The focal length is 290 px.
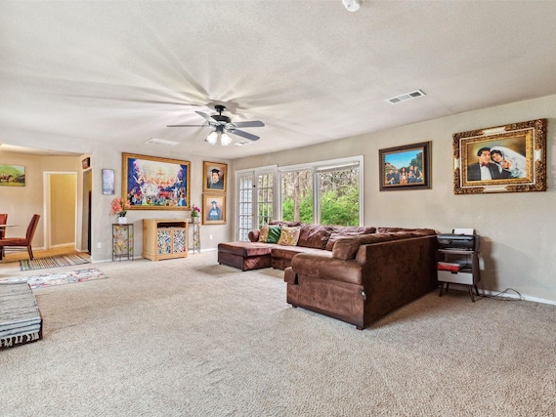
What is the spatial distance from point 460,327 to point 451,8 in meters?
2.73

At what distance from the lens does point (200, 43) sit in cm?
255

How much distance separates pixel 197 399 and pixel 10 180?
8668mm

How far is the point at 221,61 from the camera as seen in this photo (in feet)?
9.37

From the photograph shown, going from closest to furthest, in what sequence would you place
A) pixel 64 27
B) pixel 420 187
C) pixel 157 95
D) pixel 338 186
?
pixel 64 27 < pixel 157 95 < pixel 420 187 < pixel 338 186

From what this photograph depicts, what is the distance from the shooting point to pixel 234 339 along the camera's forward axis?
2542 mm

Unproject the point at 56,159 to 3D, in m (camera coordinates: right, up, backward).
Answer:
(-5.95, 1.31, -8.04)

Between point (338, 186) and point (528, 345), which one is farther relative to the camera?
point (338, 186)

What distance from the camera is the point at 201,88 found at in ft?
11.4

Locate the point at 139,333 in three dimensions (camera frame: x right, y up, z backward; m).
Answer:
(-1.25, -1.13, -2.69)

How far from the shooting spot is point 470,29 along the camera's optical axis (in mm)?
2304

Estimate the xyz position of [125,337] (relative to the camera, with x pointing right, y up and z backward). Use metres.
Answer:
(-1.33, -1.13, -2.60)

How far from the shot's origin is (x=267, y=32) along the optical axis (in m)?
2.40

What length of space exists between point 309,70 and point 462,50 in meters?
1.40

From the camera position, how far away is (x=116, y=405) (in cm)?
169

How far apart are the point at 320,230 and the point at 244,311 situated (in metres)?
2.83

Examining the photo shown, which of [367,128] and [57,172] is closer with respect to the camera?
[367,128]

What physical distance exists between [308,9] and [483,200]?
3.55 metres

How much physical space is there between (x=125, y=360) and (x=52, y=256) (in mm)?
6342

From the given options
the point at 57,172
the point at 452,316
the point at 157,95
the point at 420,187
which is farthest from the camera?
the point at 57,172

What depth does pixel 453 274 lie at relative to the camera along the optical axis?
371 centimetres

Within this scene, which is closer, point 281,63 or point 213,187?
point 281,63

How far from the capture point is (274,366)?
6.89ft
